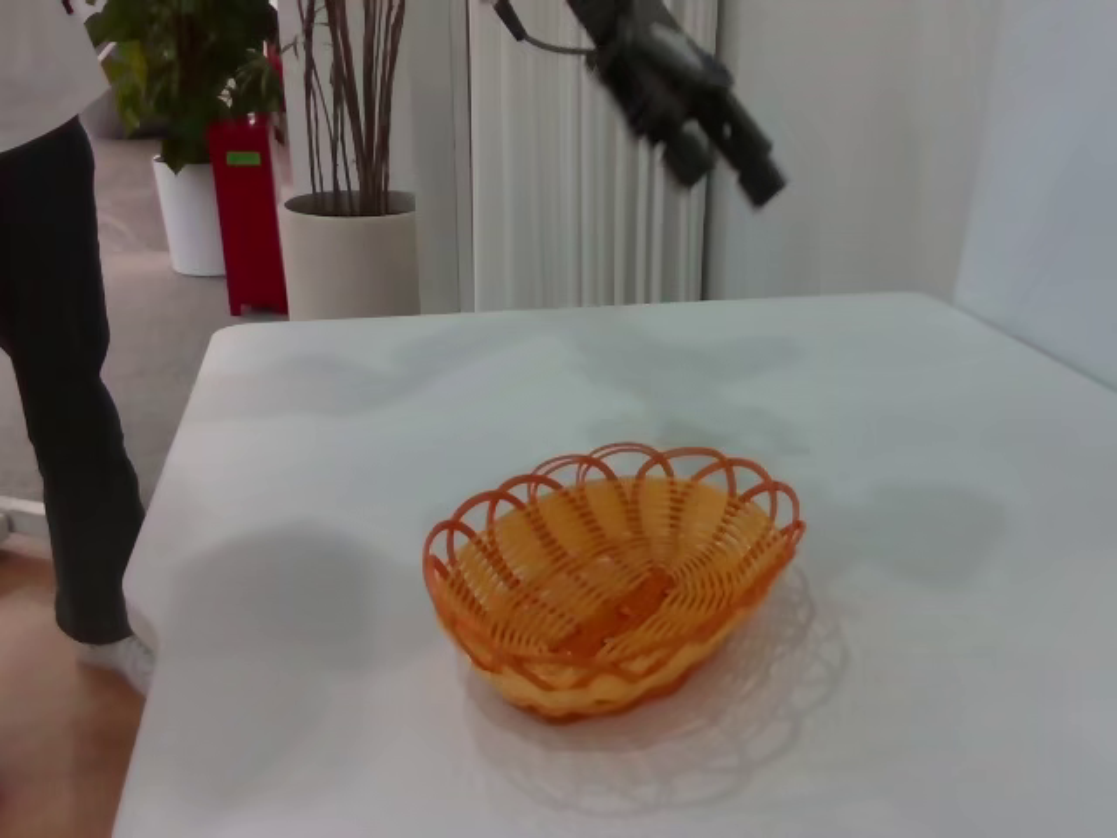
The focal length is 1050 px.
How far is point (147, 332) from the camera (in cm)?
277.2
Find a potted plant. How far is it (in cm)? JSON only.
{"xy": [346, 234], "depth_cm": 219.7}
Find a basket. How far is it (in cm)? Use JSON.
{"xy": [587, 589], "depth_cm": 44.4}
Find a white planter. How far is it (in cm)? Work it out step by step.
Position in the image: (187, 192)
Edges: (183, 169), (198, 275)
Size in pixels = sqrt((198 - 183)^2 + (275 - 169)^2) = 107 px
Actual size: about 31.7 cm
Distance from the camera = focal length * actual size / size in pixels = 1050 * 31.7 / 107 = 311.1 cm
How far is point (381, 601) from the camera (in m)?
0.454
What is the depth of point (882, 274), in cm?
107.5
